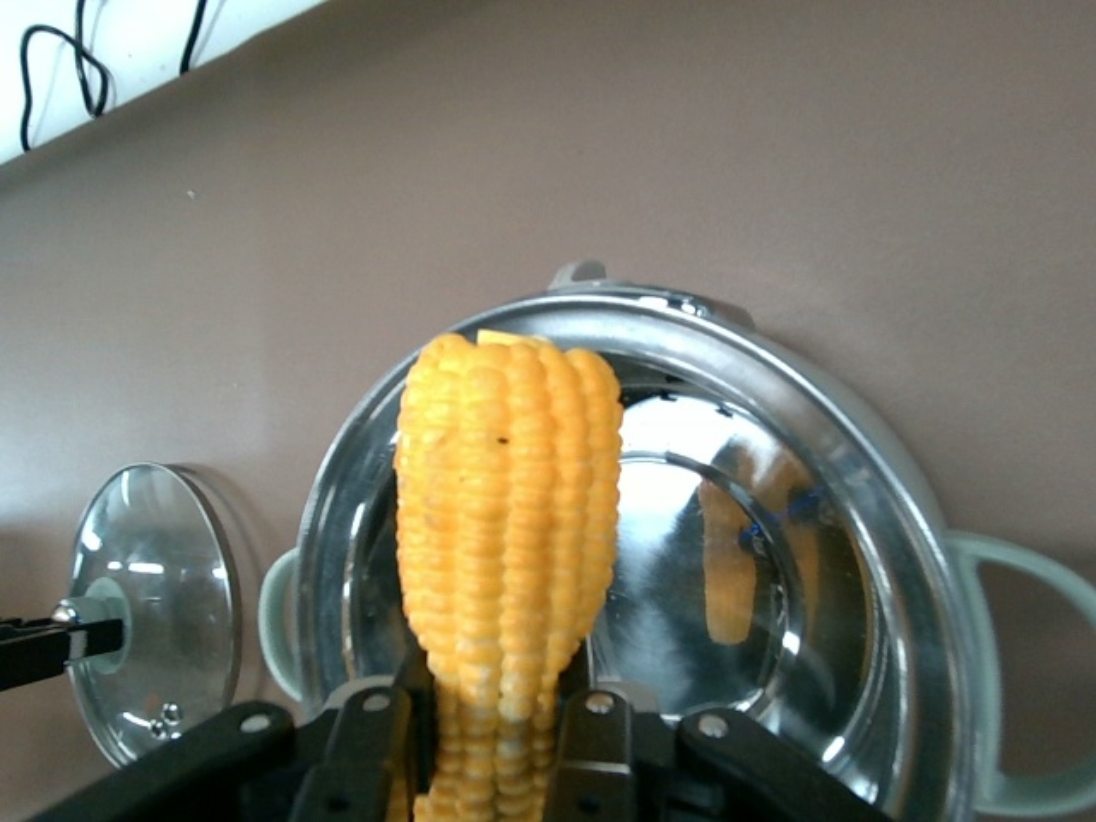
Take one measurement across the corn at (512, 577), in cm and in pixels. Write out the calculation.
True size ≈ 3.9 cm
Opposite edges: (401, 577), (610, 577)
Size in pixels = 610 − 401 = 209 px
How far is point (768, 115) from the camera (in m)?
0.326
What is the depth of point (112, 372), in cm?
57.6
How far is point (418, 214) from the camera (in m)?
0.425
